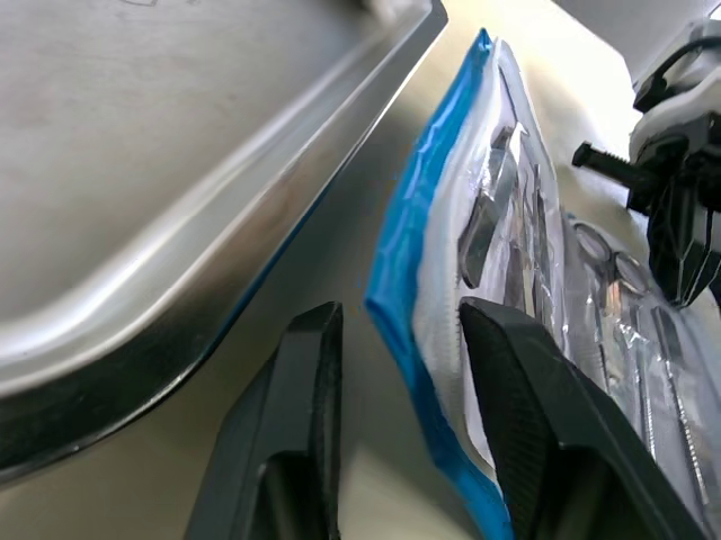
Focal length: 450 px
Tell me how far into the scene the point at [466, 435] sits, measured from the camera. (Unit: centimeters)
Roughly 9 centimeters.
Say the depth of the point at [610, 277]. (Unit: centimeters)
Roughly 19 centimeters.
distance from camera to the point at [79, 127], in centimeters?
Roughly 11 centimeters.
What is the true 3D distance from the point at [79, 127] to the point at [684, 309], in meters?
Roughly 0.25 meters.
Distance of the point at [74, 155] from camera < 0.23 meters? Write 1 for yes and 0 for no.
1
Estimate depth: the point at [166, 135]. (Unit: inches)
Roughly 5 inches.
